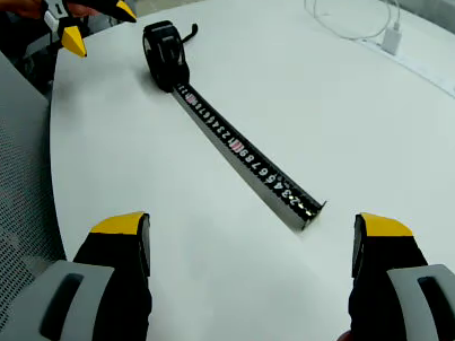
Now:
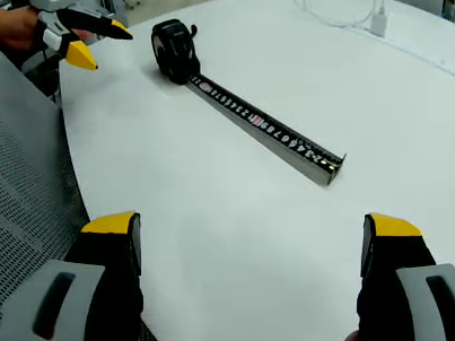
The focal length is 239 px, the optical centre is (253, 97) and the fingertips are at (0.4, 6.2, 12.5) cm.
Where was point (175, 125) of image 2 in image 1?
[153, 137]
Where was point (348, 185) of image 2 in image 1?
[326, 231]
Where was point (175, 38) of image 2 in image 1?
[163, 44]
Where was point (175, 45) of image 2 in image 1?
[163, 51]
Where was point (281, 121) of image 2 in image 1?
[262, 151]
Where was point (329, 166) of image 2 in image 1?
[306, 212]
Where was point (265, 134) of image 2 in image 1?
[243, 164]
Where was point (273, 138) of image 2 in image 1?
[250, 170]
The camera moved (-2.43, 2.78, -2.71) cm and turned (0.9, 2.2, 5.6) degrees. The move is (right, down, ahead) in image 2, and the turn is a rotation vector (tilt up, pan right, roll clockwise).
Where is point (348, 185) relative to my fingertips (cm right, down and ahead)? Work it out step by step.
Same point in image 1: (326, 231)
Lens distortion: too large to triangulate
Estimated depth ≈ 19.6 cm
Right of the camera ≈ 8.7 cm
Down from the camera ≈ 8.1 cm
From the fingertips = (right, down, depth) - fingertips = (8.7, 8.1, 19.6) - (0.4, 6.2, 12.5) = (8.3, 1.9, 7.1) cm
Is that point where the fingertips would close? no
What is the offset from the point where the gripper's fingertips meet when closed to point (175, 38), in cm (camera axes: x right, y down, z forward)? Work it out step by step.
Same point in image 1: (163, 44)
Lens distortion: small
Corrected for the turn = (163, 44) rotated by (-0.9, -2.2, -5.6) degrees = (148, 57)
Parallax in x = 148 - 175 = -27 px
Pixels from centre = 148 - 253 = -105 px
Depth = (focal length × move right - pixels from centre × move ahead) / parallax = (239 × (-2.43) - (-105) × (-2.71)) / (-27) = (-580.77 - 284.55) / (-27) = -865.32 / (-27) = 32.0 cm
Right of the camera ≈ -11.1 cm
Down from the camera ≈ -8.3 cm
From the fingertips = (right, down, depth) - fingertips = (-11.1, -8.3, 32.0) - (0.4, 6.2, 12.5) = (-11.5, -14.5, 19.5) cm
Is that point where the fingertips would close? no
